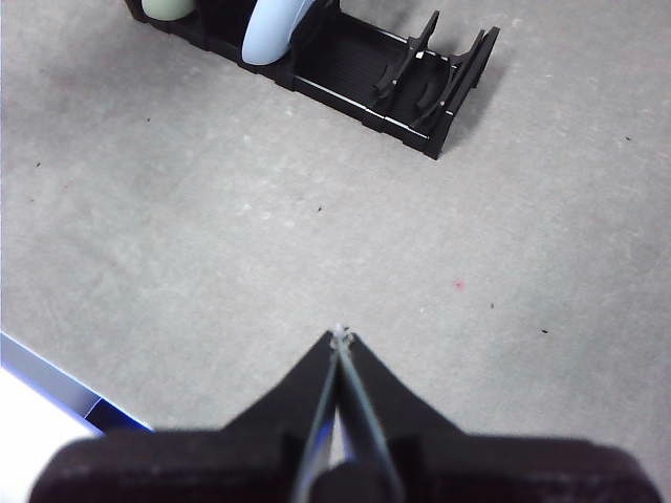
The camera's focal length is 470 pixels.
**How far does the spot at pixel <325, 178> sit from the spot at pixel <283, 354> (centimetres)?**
18.7

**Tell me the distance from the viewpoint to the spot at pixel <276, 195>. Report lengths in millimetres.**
491

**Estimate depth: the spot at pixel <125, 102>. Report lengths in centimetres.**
52.4

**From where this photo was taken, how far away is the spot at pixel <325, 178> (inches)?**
19.6

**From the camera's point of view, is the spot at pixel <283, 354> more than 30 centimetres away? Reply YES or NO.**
YES

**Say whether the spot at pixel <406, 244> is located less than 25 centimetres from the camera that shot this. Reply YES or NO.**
NO

